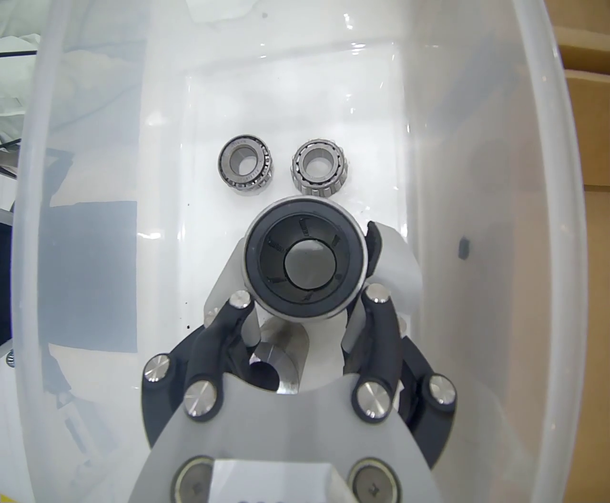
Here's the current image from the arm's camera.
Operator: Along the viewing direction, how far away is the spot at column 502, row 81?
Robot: 6.8 cm
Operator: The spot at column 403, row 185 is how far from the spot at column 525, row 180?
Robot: 9.1 cm
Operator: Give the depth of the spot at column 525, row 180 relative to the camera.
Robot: 6.3 cm
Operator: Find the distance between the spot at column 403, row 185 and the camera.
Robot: 15.1 cm
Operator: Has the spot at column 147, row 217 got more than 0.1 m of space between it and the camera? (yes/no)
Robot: yes
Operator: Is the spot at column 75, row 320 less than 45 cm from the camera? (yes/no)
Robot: yes
